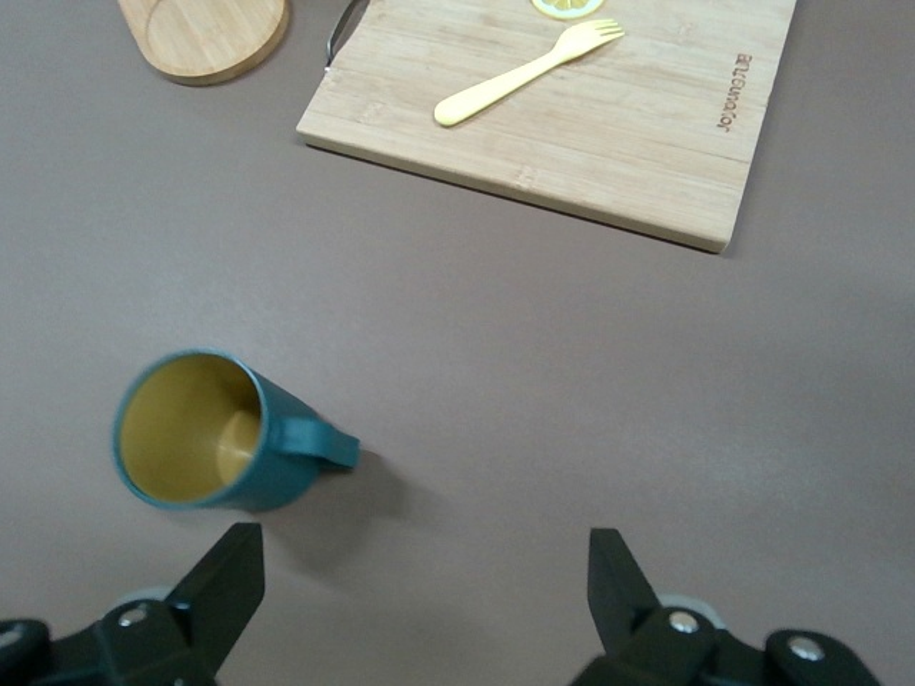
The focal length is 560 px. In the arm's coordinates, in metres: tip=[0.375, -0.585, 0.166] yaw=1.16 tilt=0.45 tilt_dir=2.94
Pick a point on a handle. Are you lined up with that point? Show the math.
Handle: pixel (465, 103)
Where the gripper would land: (478, 555)
Gap right in the image ≈ 0.002 m
Gap up in the image ≈ 0.314 m
Image right, in the arm's axes = (cos(yaw), sin(yaw)) = (cos(1.16), sin(1.16)) = (0.399, 0.917)
Image up, in the arm's axes = (-sin(yaw), cos(yaw)) = (-0.917, 0.399)
Move = gap right × image right + gap up × image up = 0.002 × (0.399, 0.917) + 0.314 × (-0.917, 0.399) = (-0.287, 0.127) m
New position = tip + move = (0.375, -0.585) + (-0.287, 0.127) = (0.088, -0.458) m
Distance to move = √((-0.287)² + 0.127²) = 0.314 m
Lined up (within 0.02 m)? 0.314 ≥ 0.02, so no
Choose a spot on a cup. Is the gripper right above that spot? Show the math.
Cup: pixel (210, 435)
Where the gripper would land: (478, 555)
Gap right in the image ≈ -0.165 m
Gap up in the image ≈ 0.074 m
Image right, in the arm's axes = (cos(yaw), sin(yaw)) = (cos(1.16), sin(1.16)) = (0.399, 0.917)
Image up, in the arm's axes = (-sin(yaw), cos(yaw)) = (-0.917, 0.399)
Move = gap right × image right + gap up × image up = -0.165 × (0.399, 0.917) + 0.074 × (-0.917, 0.399) = (-0.134, -0.122) m
New position = tip + move = (0.375, -0.585) + (-0.134, -0.122) = (0.241, -0.707) m
Distance to move = √((-0.134)² + (-0.122)²) = 0.181 m
Lined up (within 0.02 m)? 0.181 ≥ 0.02, so no
